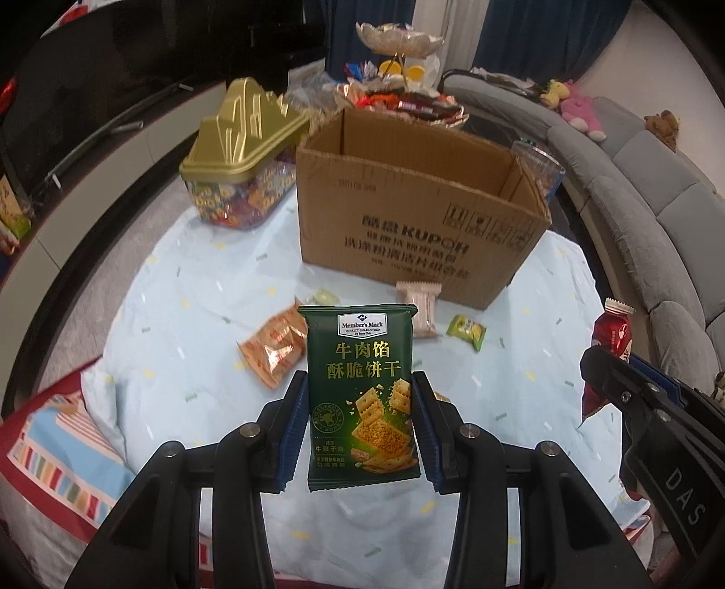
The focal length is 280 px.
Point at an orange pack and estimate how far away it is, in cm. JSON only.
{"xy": [272, 347], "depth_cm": 23.9}
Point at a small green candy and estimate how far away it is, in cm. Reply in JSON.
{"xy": [467, 331], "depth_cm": 28.8}
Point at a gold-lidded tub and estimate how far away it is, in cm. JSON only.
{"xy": [240, 154], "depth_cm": 27.5}
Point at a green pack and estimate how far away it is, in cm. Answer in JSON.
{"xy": [360, 385], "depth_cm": 11.2}
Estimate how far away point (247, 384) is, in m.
0.248
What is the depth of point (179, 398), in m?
0.229
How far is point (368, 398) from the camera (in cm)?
11.1
